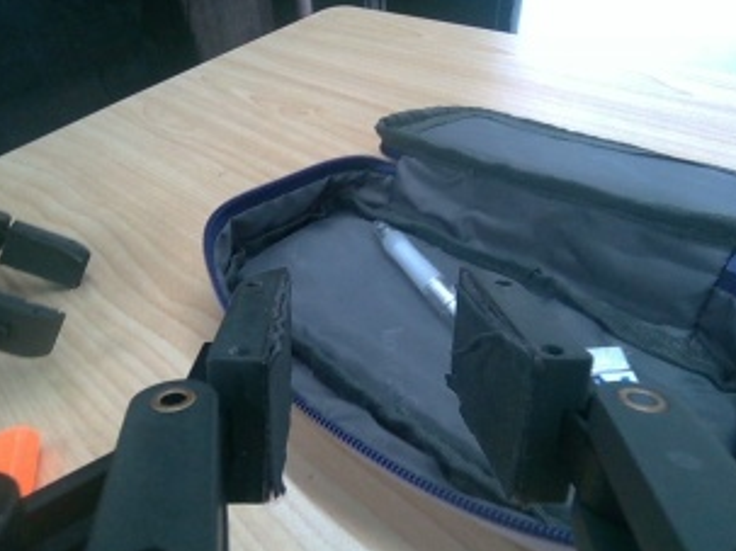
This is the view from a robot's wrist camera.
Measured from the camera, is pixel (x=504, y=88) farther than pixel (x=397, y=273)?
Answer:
Yes
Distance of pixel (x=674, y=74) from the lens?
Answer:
About 15.2 inches
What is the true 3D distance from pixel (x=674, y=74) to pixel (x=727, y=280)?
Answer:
About 10.0 inches
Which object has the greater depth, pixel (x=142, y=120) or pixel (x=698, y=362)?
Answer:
Pixel (x=142, y=120)
